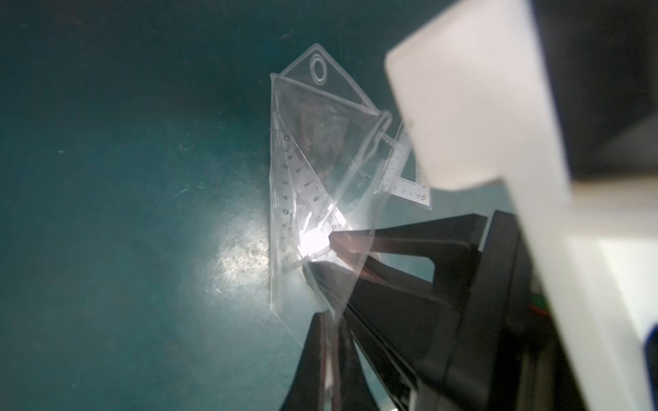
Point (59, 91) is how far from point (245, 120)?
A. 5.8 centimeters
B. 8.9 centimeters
B.

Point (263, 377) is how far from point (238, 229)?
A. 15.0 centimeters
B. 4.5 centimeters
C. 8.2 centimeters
A.

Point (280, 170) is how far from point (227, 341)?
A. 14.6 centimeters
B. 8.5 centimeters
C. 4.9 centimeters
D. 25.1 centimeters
A.

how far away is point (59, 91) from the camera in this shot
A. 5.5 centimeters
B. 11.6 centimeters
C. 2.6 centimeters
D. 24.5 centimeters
B.

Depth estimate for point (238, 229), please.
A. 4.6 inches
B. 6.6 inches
B.

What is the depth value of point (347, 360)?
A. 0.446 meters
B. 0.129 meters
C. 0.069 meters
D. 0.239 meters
C.

